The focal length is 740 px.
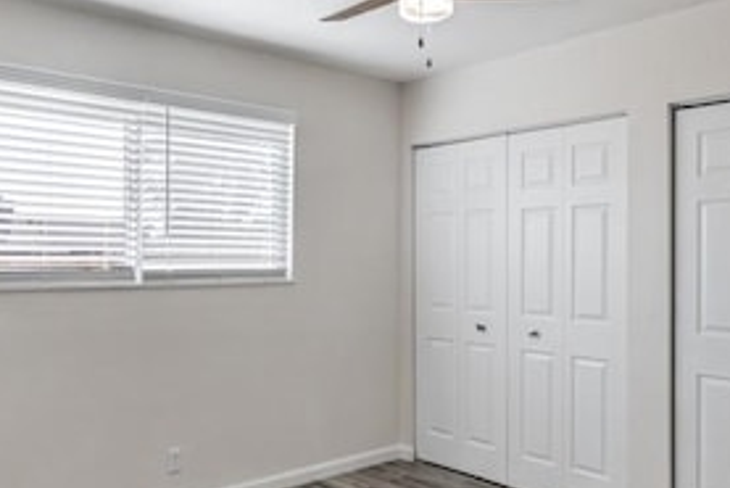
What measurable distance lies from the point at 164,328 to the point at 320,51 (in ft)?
5.91

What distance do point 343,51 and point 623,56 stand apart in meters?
1.52

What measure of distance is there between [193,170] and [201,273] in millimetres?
566

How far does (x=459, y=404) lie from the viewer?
4755mm

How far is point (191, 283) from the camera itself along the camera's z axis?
3.97 m

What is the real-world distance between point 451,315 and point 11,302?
8.69ft

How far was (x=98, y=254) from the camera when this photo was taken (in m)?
3.63

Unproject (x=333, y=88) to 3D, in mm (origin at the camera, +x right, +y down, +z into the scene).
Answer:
(-207, -980, 4697)

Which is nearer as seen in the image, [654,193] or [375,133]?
[654,193]

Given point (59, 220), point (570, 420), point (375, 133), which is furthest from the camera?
point (375, 133)

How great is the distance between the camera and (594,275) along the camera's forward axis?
405 cm

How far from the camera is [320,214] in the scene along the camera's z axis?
15.2 feet

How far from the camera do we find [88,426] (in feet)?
11.7

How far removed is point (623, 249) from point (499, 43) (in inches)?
51.7

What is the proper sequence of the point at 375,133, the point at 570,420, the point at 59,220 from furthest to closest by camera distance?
the point at 375,133, the point at 570,420, the point at 59,220

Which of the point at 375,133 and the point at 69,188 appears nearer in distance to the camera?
the point at 69,188

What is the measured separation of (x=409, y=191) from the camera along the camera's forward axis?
16.7 ft

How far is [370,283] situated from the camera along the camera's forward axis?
491 centimetres

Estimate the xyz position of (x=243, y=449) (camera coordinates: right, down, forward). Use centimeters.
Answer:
(-70, 118, 419)

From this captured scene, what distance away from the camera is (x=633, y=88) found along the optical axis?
378 cm

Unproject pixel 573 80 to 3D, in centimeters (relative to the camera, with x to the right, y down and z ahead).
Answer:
(112, -88, 405)

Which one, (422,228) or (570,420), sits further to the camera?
(422,228)

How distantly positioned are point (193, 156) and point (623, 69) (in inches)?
90.8
